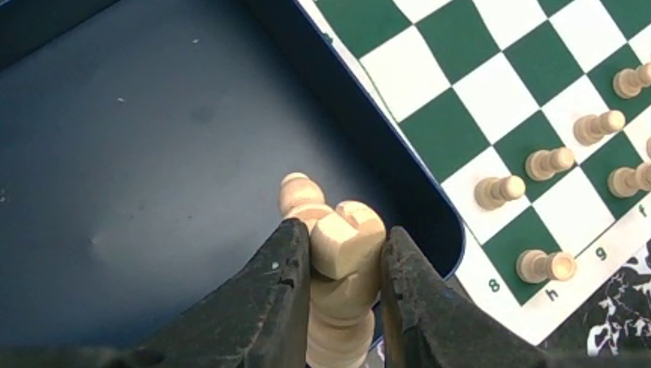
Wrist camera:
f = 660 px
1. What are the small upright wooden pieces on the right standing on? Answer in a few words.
A green and white chessboard
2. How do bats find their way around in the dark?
Many bats make high-pitched calls and listen for the echoes, which is called echolocation.
3. hey which is further back, the dark blue rectangular tray seen at (x=103, y=138) or the point at (x=294, y=196)
Comparing the point at (x=294, y=196) and the dark blue rectangular tray seen at (x=103, y=138), the more distant object is the dark blue rectangular tray seen at (x=103, y=138).
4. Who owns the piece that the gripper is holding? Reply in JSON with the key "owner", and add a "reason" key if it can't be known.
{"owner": null, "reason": "The photo doesn't show who owns the piece."}
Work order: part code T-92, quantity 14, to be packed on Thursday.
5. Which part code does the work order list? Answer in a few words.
T-92
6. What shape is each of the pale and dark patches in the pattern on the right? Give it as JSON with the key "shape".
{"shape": "square"}
